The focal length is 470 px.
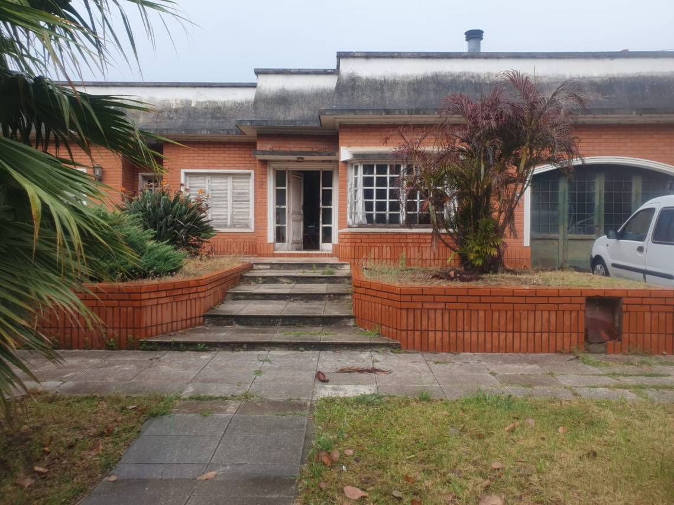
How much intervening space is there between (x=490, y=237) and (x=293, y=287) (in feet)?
11.0

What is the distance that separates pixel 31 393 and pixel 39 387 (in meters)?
0.25

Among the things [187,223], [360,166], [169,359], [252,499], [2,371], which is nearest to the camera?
[2,371]

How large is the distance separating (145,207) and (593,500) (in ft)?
25.5

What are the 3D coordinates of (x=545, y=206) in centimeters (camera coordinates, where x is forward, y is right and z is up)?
(1084, 478, 105)

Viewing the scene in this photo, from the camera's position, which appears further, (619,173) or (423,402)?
(619,173)

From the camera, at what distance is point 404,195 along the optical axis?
8.43 m

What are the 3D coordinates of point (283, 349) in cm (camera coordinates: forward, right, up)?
(584, -66, -120)

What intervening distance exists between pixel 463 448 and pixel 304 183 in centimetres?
1026

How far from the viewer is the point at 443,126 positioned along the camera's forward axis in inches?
300

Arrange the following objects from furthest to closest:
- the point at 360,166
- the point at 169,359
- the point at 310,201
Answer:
the point at 310,201
the point at 360,166
the point at 169,359

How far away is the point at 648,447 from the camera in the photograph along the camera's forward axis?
132 inches

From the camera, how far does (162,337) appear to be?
19.7 ft

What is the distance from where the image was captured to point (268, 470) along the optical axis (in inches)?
125

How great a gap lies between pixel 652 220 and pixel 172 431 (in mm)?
7637

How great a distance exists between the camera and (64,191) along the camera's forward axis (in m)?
2.55

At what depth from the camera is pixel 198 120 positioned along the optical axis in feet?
41.5

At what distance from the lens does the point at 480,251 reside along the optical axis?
677 centimetres

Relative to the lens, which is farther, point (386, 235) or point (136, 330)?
point (386, 235)

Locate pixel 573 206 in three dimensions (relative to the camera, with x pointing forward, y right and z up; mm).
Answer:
(10789, 5383, 1048)

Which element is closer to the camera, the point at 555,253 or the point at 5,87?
the point at 5,87

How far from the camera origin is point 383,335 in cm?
616

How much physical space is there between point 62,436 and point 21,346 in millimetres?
1177
